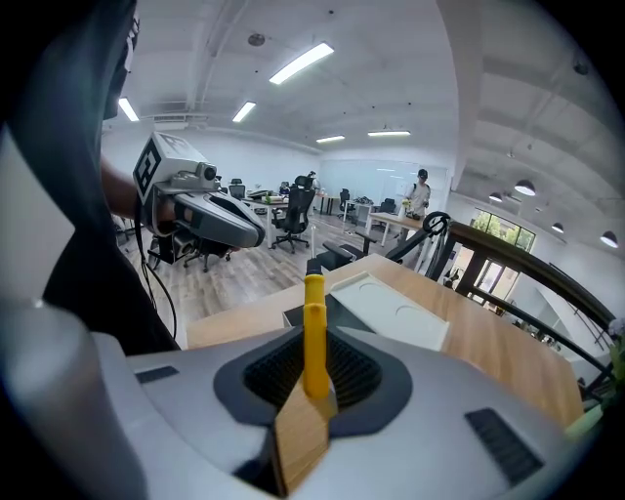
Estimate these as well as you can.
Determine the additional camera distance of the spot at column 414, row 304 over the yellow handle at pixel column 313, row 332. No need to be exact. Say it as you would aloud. Eighteen centimetres.
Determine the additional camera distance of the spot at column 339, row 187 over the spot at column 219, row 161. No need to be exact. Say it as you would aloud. One hundred sixty-two centimetres.
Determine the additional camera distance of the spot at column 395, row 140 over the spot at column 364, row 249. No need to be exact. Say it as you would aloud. Two hundred seventeen centimetres.
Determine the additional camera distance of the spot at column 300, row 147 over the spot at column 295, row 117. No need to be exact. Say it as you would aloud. One hundred twenty-eight centimetres.
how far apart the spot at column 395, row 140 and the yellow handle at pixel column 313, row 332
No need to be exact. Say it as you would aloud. Five hundred sixty-eight centimetres.
